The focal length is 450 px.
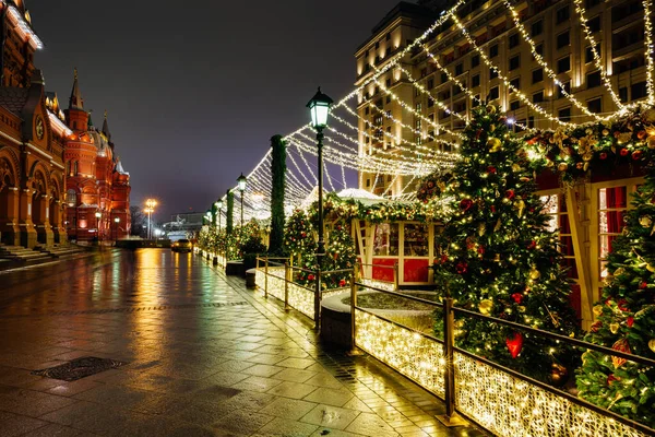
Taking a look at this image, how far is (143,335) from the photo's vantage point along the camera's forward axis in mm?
6961

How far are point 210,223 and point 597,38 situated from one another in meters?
37.4

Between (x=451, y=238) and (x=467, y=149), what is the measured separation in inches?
42.4

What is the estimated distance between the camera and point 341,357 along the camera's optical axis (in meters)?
5.69

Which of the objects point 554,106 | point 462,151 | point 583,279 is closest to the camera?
point 462,151

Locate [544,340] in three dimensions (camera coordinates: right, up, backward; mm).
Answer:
(2313, -1299, -4770)

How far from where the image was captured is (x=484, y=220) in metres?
5.02

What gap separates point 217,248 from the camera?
26.5 m

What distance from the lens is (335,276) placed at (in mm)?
10195

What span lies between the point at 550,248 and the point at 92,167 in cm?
6360

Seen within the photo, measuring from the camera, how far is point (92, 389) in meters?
4.46

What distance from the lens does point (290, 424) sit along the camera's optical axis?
3674 mm

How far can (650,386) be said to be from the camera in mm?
2682

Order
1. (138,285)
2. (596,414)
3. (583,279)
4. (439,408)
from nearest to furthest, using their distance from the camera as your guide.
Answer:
1. (596,414)
2. (439,408)
3. (583,279)
4. (138,285)

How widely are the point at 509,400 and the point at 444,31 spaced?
5165 centimetres

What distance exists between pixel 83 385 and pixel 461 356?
377 cm

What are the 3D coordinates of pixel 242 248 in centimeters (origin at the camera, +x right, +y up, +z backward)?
(-368, -131, -1945)

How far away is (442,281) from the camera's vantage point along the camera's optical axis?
214 inches

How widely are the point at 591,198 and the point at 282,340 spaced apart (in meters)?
4.93

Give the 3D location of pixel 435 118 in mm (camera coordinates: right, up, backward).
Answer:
(12544, 11653, -52125)

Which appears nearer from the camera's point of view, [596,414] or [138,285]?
[596,414]

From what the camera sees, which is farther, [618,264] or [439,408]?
[439,408]

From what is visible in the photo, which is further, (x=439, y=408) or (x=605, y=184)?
(x=605, y=184)
